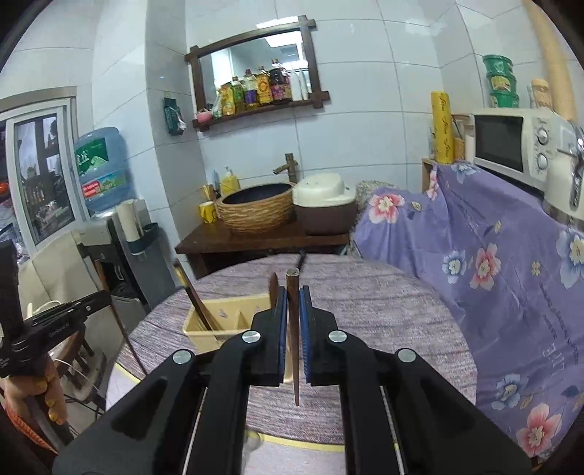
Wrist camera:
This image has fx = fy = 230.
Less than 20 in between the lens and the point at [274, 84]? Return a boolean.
false
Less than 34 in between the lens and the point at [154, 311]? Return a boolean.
true
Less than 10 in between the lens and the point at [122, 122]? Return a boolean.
false
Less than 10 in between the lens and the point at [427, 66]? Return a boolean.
false
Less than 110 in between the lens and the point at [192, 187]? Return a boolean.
true
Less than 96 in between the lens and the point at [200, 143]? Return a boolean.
true
